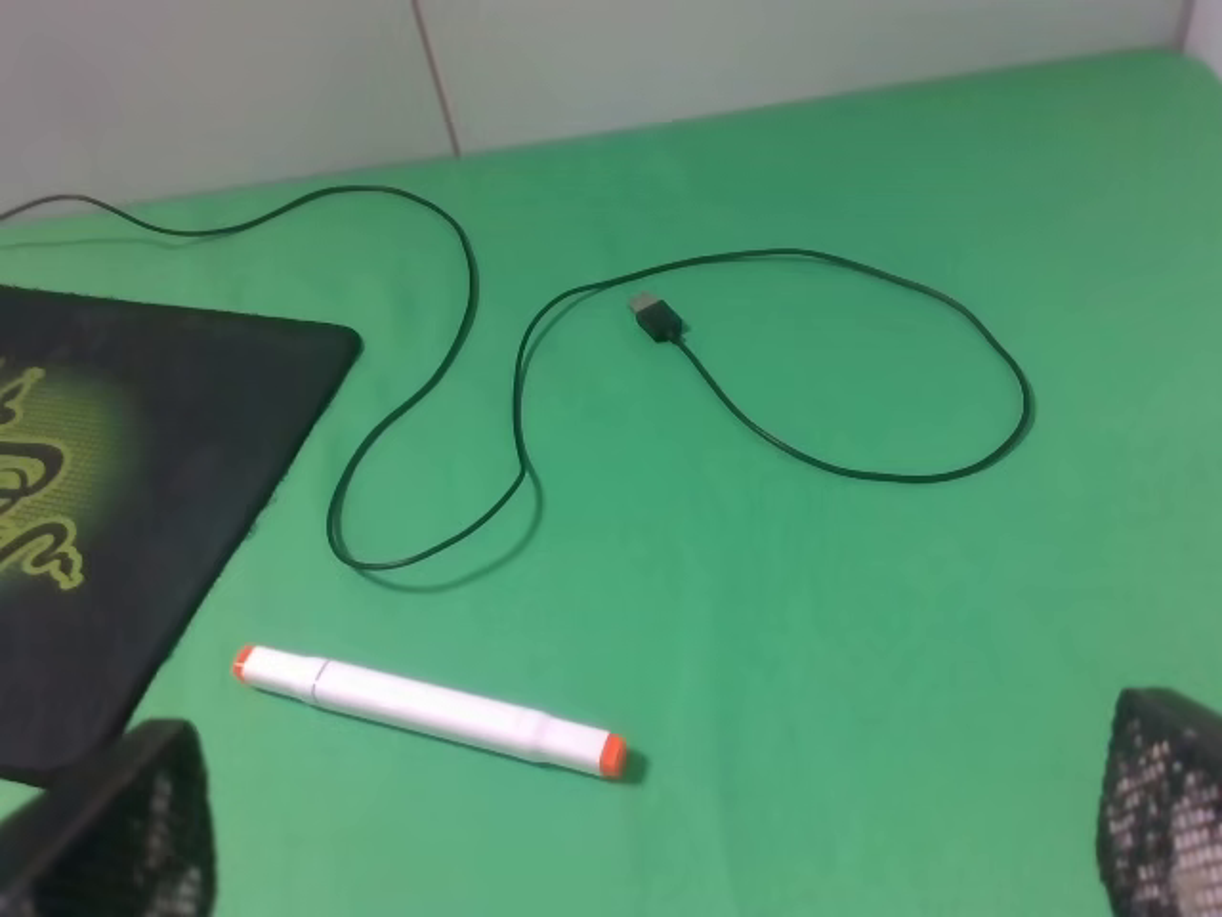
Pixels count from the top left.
width of the pen at (424, 709) (millimetres):
17
depth to the pen at (424, 709) (millimetres):
411
